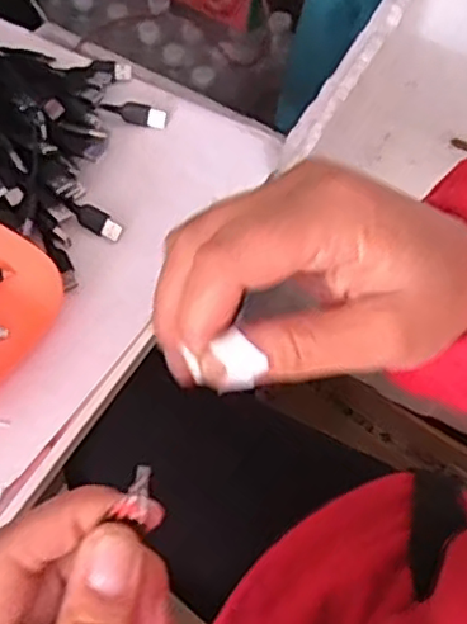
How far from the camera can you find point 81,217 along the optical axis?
529mm

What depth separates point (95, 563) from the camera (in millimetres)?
212

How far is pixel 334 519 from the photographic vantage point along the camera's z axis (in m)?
0.454

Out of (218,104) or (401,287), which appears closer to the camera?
(401,287)

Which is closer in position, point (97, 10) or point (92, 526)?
point (92, 526)

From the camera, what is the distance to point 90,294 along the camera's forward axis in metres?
0.500

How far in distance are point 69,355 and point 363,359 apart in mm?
265

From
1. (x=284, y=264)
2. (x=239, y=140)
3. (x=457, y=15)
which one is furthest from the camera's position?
(x=457, y=15)

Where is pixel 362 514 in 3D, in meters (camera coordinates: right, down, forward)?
(0.075, 0.118, 0.454)

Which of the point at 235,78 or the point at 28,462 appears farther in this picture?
the point at 235,78

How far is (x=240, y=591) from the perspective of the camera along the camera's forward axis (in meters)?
0.455

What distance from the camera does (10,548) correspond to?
0.697 ft

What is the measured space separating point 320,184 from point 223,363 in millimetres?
64

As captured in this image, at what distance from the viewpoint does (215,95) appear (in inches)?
42.08

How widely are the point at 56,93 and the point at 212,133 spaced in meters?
0.118

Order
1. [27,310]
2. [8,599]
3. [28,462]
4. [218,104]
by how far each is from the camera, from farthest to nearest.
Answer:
[218,104] → [27,310] → [28,462] → [8,599]

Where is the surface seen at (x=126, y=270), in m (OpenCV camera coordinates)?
(-0.071, -0.027, 0.510)

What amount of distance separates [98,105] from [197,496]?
0.976 ft

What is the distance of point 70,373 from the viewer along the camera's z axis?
469 mm

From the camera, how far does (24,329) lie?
1.582ft

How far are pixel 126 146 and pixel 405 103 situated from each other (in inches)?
15.66

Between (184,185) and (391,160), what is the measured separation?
14.42 inches

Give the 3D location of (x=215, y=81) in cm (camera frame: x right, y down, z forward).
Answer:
(-2.5, -31.5, 106.4)
